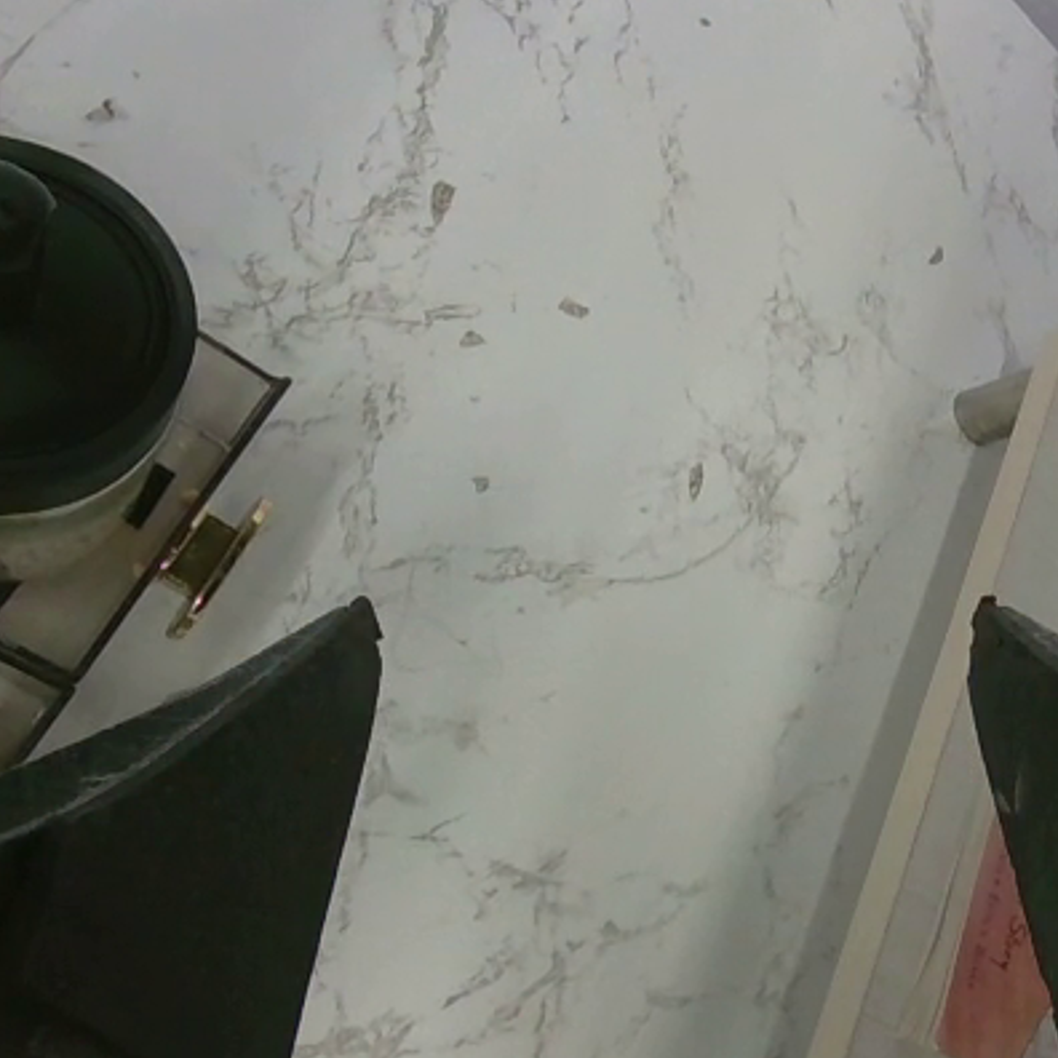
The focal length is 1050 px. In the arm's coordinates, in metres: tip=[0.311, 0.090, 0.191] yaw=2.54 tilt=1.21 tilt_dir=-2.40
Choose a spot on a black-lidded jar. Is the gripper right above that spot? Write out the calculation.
Black-lidded jar: pixel (14, 308)
Going straight down, the gripper lands at: (349, 708)
Gap right in the picture ≈ -0.088 m
Gap up in the picture ≈ 0.050 m
Picture right, in the arm's axes = (cos(yaw), sin(yaw)) = (cos(2.54), sin(2.54)) = (-0.824, 0.566)
Picture up, in the arm's axes = (-sin(yaw), cos(yaw)) = (-0.566, -0.824)
Move = gap right · picture right + gap up · picture up = -0.088 · (-0.824, 0.566) + 0.050 · (-0.566, -0.824) = (0.044, -0.091) m
New position = tip + move = (0.311, 0.090) + (0.044, -0.091) = (0.355, -0.001) m
Length of the move = √(0.044² + (-0.091)²) = 0.101 m
Lined up (within 0.02 m)? 0.101 ≥ 0.02, so no
